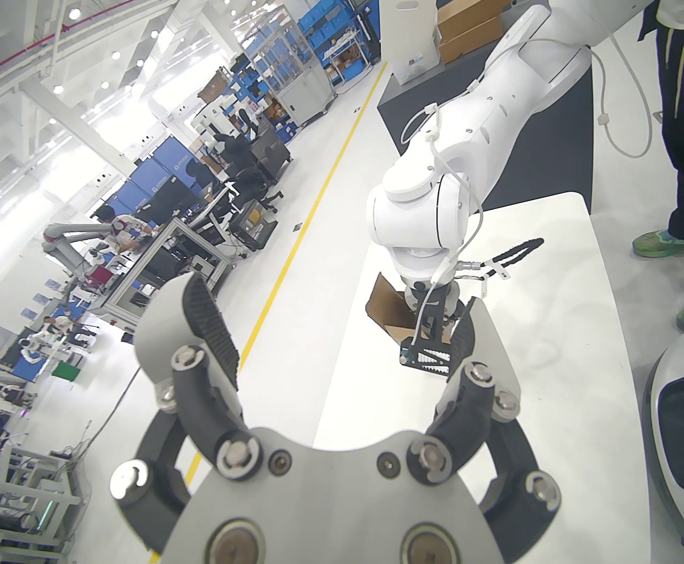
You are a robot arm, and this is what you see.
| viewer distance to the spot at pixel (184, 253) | 3.664 m |
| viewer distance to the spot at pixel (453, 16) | 0.800 m |
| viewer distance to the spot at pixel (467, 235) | 0.706 m |
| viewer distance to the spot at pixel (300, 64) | 5.049 m |
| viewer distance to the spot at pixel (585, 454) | 0.347 m |
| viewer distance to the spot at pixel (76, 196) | 5.829 m |
